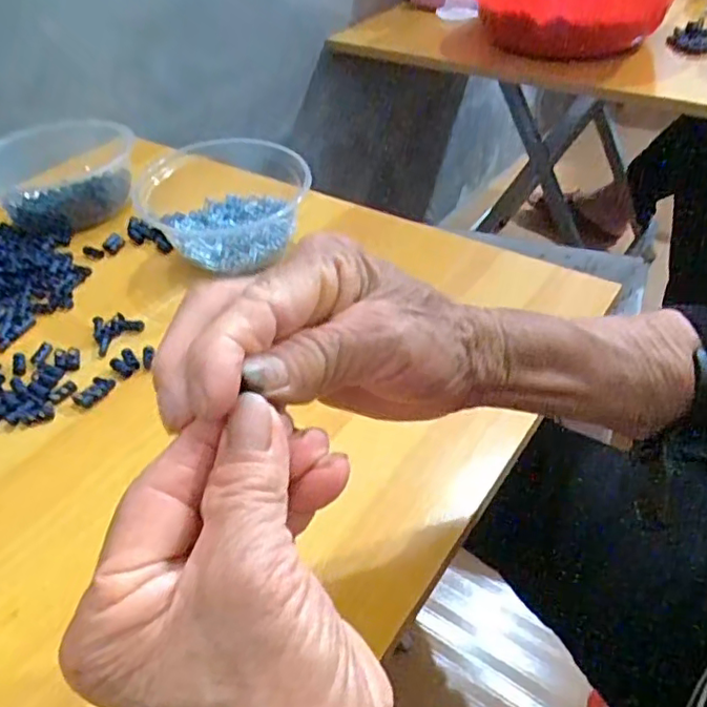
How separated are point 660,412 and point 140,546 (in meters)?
0.23

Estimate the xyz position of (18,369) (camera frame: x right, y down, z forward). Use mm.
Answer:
(-234, 12, 451)

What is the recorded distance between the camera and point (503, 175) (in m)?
1.52

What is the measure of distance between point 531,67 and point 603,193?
57.9 centimetres

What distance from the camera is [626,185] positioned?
1278mm

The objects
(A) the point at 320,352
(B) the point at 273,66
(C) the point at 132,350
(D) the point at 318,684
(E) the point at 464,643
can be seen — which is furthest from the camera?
(B) the point at 273,66

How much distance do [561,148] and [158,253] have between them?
34.13 inches

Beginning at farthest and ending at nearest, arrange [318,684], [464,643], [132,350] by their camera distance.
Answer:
[464,643] > [132,350] > [318,684]

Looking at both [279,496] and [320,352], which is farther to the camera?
[320,352]

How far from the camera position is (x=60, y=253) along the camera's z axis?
56.2 cm

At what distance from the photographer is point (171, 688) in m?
0.15

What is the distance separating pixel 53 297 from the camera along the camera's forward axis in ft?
1.68

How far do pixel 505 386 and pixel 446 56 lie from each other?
2.453ft

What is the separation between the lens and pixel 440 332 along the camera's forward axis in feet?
0.77

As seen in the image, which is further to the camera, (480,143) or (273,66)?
(480,143)

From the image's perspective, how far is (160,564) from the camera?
171 millimetres

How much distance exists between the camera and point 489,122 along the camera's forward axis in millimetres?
1321

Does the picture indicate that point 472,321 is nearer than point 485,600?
Yes

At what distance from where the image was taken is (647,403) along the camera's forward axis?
0.27m

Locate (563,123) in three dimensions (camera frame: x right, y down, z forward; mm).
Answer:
(365, -397, 1043)

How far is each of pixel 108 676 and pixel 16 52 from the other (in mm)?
707

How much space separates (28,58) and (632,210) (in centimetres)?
116.1

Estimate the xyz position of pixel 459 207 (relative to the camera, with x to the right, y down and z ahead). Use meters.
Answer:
(0.289, -0.390, 1.635)
